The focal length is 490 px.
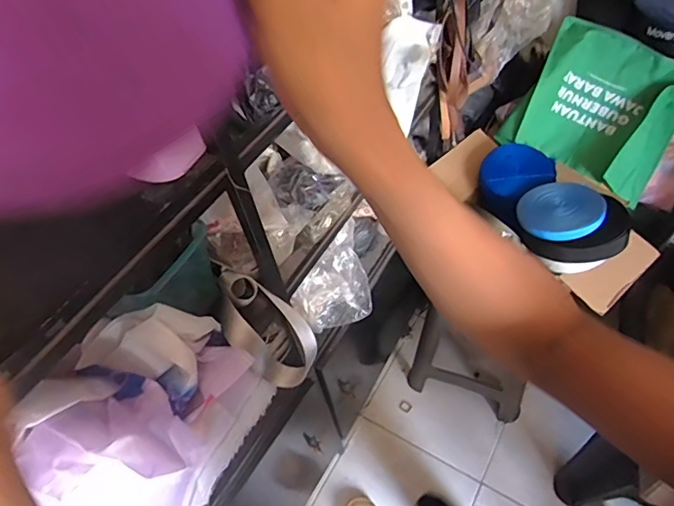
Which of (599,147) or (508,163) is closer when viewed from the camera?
(508,163)

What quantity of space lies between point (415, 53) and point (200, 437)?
679mm

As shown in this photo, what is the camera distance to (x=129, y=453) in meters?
0.499

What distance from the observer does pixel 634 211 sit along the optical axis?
4.097 feet

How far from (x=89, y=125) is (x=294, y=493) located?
1449 mm

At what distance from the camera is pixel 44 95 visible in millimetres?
160

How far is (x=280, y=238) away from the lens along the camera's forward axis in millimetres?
728

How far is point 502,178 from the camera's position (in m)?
1.111

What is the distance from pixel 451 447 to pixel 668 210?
0.905 m

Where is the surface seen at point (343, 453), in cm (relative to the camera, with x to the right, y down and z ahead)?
(2.1, 59.5, 145.6)

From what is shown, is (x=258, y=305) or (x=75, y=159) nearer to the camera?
(x=75, y=159)

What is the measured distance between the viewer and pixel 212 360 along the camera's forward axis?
636mm

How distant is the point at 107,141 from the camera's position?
170mm

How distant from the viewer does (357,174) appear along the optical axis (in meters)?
0.226

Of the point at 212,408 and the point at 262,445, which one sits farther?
the point at 262,445

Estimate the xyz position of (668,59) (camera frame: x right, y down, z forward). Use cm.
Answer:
(81.6, -47.7, 114.6)

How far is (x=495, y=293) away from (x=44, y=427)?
0.461 metres

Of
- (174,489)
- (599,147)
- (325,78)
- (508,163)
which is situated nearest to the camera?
(325,78)

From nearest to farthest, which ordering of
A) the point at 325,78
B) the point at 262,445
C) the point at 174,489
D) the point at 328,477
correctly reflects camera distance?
the point at 325,78, the point at 174,489, the point at 262,445, the point at 328,477

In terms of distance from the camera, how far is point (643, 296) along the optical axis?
1.211 meters

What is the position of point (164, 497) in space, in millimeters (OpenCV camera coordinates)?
(-216, 308, 635)

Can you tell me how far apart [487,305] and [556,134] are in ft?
3.603

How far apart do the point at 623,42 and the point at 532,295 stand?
1192 mm
